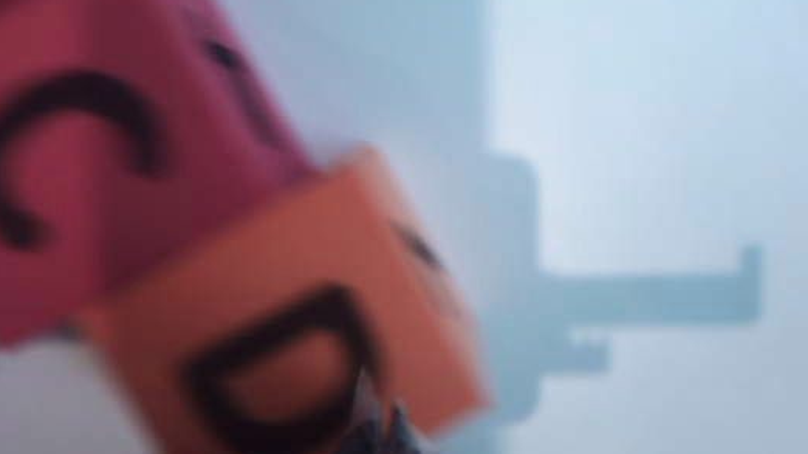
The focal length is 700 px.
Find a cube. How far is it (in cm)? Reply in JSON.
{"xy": [115, 130], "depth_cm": 11.4}
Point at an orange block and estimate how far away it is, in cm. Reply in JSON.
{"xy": [239, 347], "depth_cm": 11.5}
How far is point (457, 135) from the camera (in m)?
0.17
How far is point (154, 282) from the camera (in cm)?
11.4
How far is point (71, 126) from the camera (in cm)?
11.3
